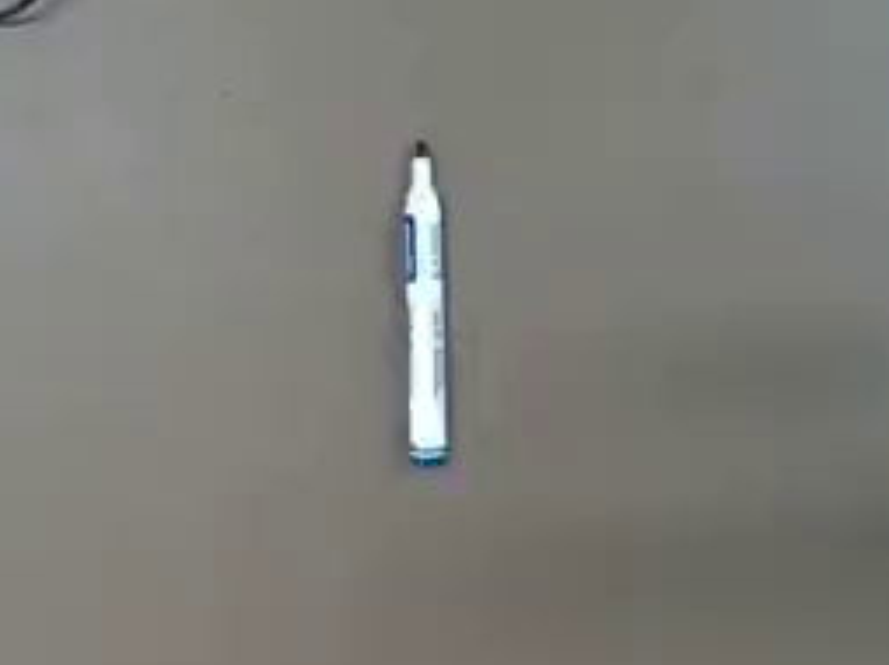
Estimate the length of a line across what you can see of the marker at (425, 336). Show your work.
Real size ≈ 13.6 cm
Edge pixels: (421, 141), (429, 463)
Apparent size = √((429 - 421)² + (463 - 141)²) = 322 px
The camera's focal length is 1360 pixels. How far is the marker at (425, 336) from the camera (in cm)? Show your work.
Depth = focal length × real size / apparent size = 1360 × 13.6 / 322 = 57.4 cm
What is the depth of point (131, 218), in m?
0.58
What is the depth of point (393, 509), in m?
0.60
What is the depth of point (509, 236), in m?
0.58
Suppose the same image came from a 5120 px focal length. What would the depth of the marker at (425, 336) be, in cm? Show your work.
Depth = focal length × real size / apparent size = 5120 × 13.6 / 322 = 216.2 cm
